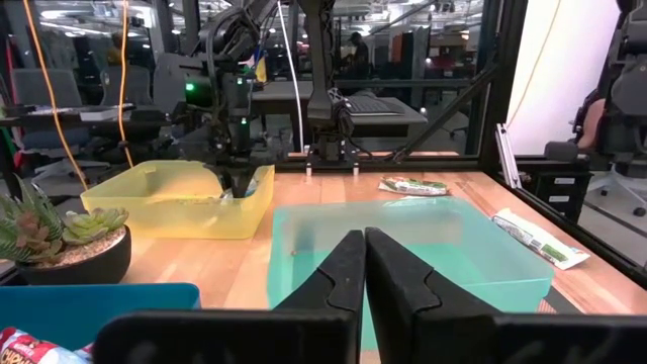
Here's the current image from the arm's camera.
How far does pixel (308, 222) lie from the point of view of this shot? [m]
The distance from the camera to pixel (308, 222) is 0.436 metres.
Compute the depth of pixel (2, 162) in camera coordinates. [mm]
Pixel (2, 162) has a depth from the camera of 1929 millimetres.
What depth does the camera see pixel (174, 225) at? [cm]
The distance between the lens and pixel (174, 225) is 47.4 centimetres.
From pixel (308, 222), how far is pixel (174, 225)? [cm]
Pixel (308, 222) and pixel (174, 225) sit about 20.1 centimetres from each other.
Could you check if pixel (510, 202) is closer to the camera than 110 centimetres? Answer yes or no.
Yes
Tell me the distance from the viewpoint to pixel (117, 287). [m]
The estimated depth of pixel (117, 287) from the camera is 0.273 metres.
